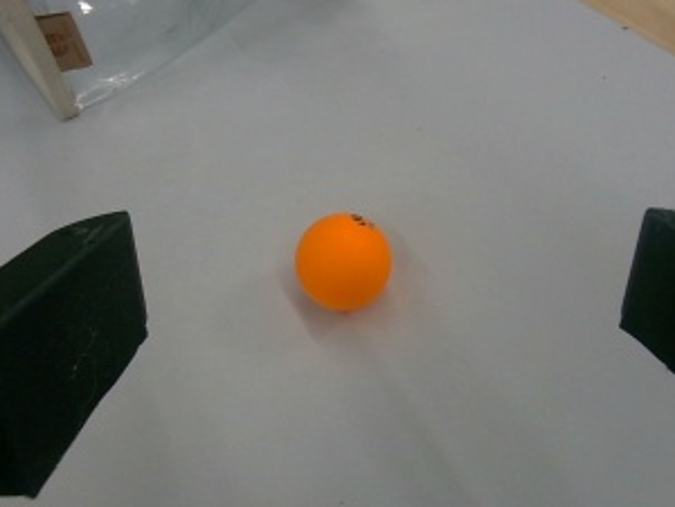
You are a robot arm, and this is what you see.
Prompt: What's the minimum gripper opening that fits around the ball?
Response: approximately 3.9 cm

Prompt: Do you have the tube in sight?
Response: no

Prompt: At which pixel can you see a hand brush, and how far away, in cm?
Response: I don't see the hand brush anywhere in the frame.

